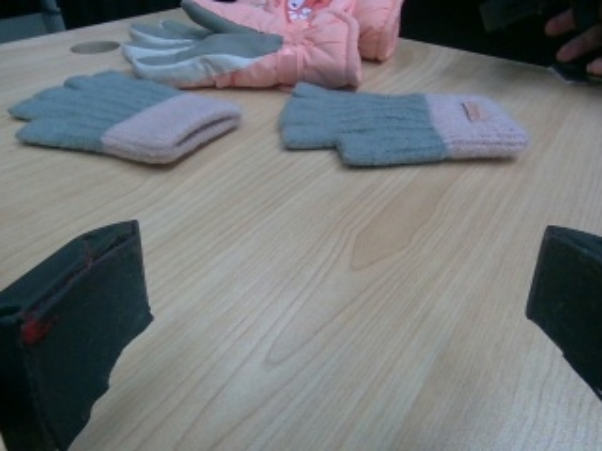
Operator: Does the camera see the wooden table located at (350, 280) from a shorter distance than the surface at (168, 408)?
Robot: no
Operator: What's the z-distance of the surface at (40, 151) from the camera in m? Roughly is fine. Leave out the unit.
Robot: 0.26
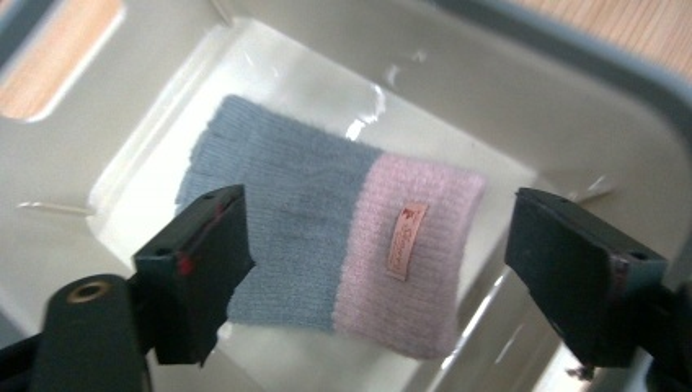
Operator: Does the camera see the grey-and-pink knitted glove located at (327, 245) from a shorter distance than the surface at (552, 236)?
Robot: no
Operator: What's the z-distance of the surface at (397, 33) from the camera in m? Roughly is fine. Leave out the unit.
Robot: 0.16
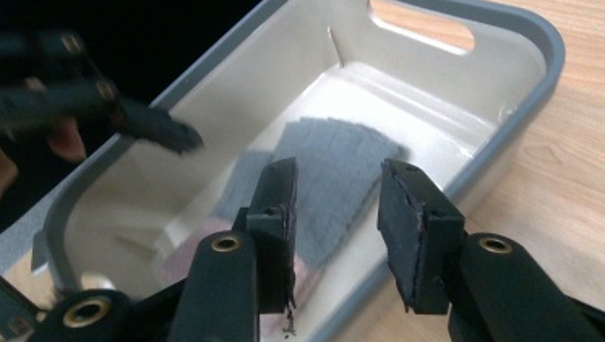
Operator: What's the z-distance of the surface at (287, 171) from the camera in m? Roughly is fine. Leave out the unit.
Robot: 0.10
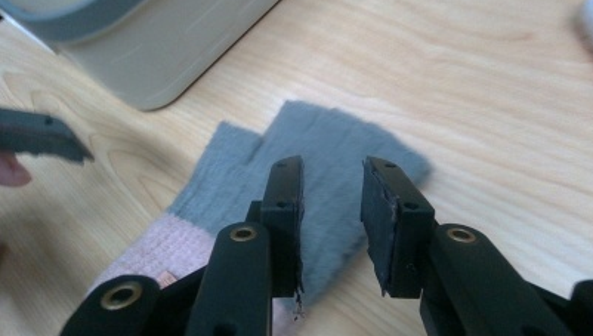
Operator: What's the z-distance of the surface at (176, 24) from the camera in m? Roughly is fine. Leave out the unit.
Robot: 0.21
